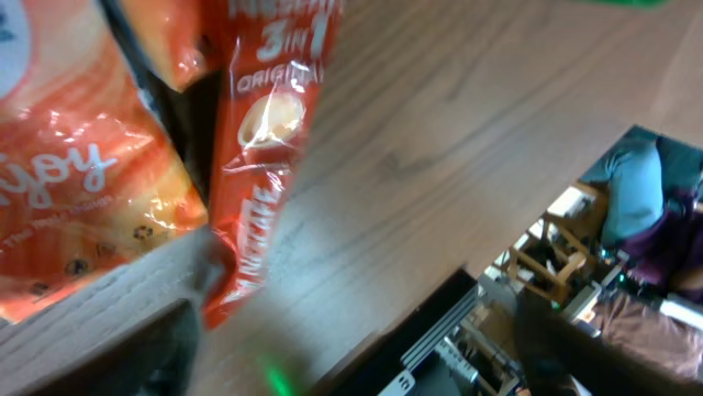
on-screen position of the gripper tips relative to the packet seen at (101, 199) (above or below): Below
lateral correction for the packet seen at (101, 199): Left
